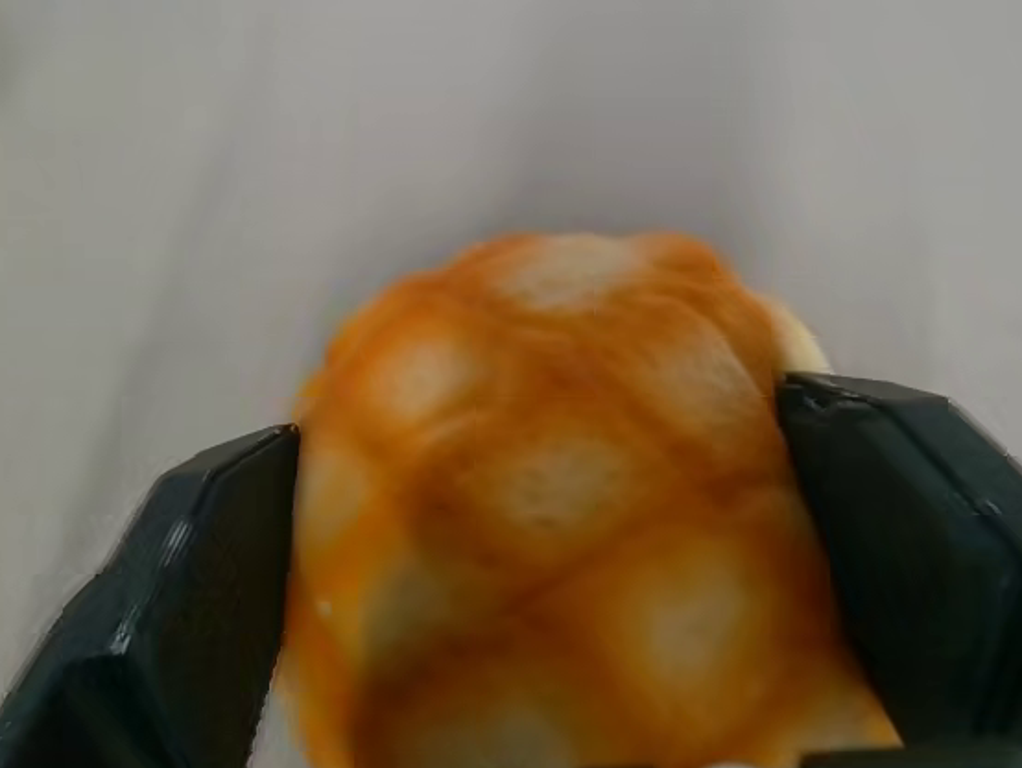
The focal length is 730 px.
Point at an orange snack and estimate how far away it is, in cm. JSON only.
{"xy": [569, 516], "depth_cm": 7.7}
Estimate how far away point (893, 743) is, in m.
0.07
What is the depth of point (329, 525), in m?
0.09
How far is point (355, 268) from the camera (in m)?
0.13
